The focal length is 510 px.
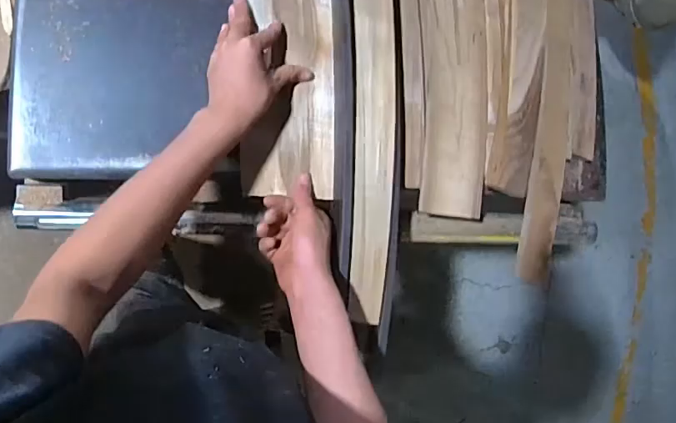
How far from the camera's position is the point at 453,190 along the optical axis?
2.150ft

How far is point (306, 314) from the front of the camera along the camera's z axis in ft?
1.751

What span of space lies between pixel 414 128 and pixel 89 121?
0.403 metres

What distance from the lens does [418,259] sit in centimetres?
159.8

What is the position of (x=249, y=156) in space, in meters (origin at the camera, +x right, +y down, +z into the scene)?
(-0.103, -0.064, 0.592)

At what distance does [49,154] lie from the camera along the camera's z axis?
0.540 m

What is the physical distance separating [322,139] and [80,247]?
34.2 cm

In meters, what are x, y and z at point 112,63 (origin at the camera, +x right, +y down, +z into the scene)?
(-0.262, -0.183, 0.558)

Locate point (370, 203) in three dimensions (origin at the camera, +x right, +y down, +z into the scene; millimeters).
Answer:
(39, -9, 609)

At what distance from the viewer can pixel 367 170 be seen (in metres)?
0.607

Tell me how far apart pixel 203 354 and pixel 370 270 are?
0.252 metres

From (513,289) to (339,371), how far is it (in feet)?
4.362

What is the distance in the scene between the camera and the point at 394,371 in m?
1.567

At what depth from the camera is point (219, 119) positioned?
498mm

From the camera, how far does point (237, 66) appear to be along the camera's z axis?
20.56 inches

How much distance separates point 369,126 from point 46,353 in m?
0.443

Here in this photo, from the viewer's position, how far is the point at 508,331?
1704 millimetres
